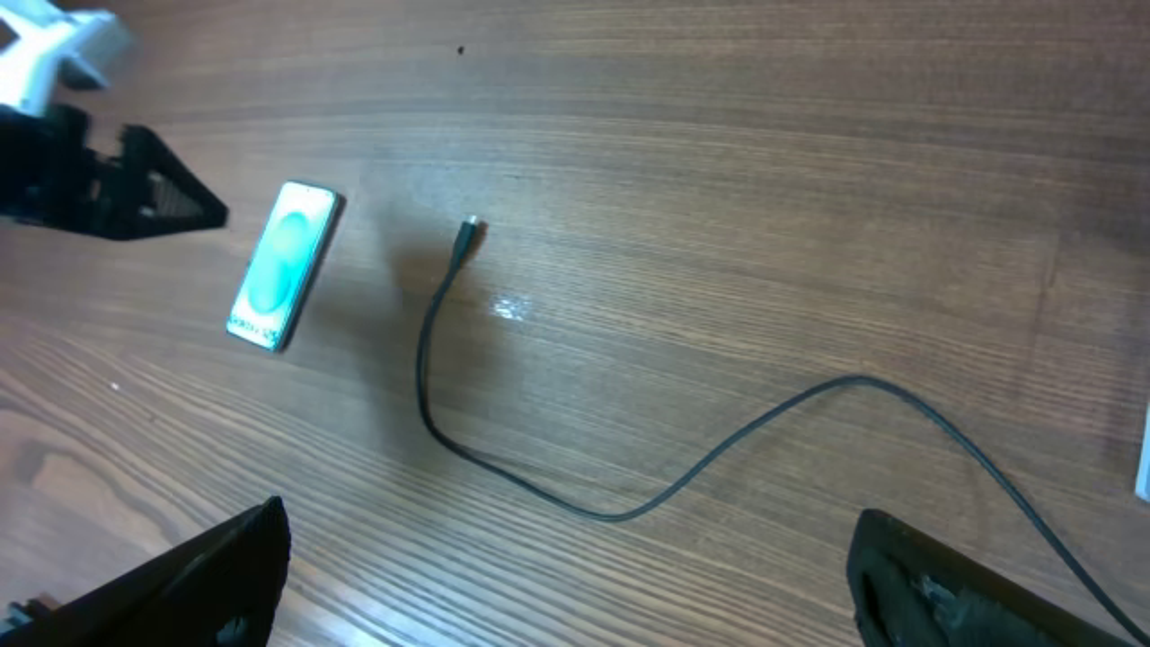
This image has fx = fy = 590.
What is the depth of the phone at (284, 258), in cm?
50.6
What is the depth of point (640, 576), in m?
0.345
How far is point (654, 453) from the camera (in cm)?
35.8
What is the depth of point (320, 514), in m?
0.436
